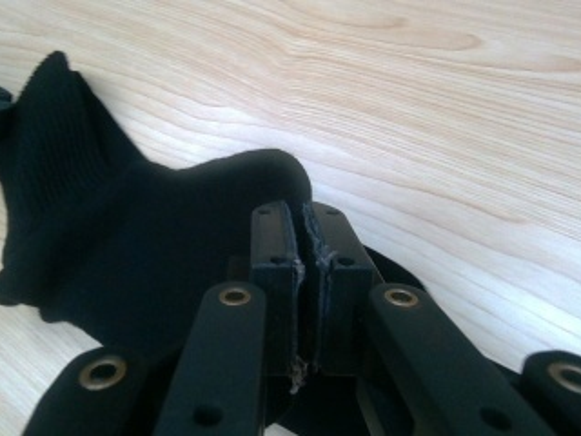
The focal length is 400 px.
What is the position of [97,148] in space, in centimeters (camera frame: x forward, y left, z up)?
(20.5, 10.5, 3.8)

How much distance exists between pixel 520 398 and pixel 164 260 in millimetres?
154

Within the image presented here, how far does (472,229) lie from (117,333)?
162 millimetres

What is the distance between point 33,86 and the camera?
8.19 inches

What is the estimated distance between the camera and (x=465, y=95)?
0.207 meters

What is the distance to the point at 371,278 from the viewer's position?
0.078 m

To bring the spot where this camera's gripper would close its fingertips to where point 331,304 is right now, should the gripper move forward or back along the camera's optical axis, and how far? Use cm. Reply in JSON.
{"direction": "back", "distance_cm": 3.3}

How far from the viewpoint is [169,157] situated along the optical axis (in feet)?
0.683

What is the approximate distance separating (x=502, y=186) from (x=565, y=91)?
0.207 feet

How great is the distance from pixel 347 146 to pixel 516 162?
76mm

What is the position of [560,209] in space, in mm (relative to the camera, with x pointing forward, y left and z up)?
(178, -114, 3)

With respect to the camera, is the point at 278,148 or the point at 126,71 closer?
the point at 278,148

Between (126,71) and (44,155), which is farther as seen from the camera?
(126,71)

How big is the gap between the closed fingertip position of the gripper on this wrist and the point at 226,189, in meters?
0.087

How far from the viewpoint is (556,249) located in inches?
6.73

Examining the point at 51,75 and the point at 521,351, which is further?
the point at 51,75

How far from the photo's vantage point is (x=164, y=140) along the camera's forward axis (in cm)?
21.3

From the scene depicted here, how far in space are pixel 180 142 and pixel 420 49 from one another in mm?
141

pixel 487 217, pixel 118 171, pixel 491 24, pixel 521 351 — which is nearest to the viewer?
pixel 521 351

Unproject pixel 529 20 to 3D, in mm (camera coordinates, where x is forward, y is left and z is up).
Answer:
(223, -128, 106)

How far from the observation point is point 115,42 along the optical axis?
0.825 ft

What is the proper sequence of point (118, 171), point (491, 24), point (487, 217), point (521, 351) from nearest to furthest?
point (521, 351) < point (487, 217) < point (118, 171) < point (491, 24)

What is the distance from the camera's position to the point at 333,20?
0.781ft

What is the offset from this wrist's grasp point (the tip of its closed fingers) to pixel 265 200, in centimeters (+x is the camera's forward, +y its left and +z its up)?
(7.9, 1.1, 1.5)

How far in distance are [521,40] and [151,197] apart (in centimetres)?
21.0

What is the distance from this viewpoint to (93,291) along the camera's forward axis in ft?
0.577

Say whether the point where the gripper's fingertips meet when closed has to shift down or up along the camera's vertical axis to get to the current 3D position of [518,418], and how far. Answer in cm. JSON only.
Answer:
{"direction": "down", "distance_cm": 1.8}
